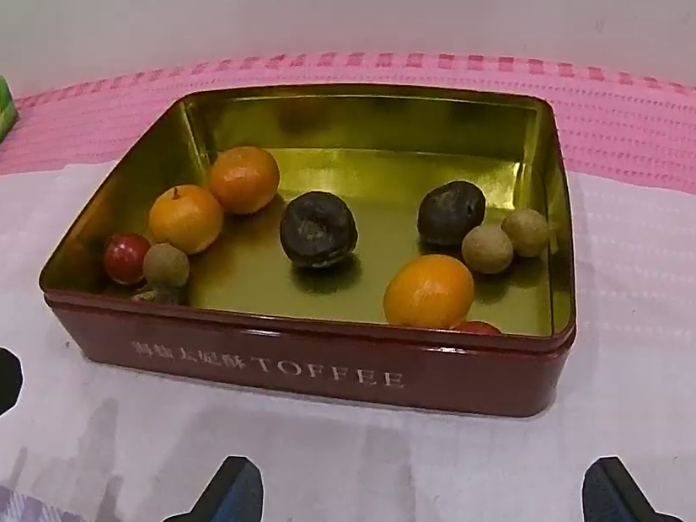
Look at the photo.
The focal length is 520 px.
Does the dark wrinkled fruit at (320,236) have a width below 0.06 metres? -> yes
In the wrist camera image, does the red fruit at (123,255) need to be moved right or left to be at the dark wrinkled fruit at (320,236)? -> right
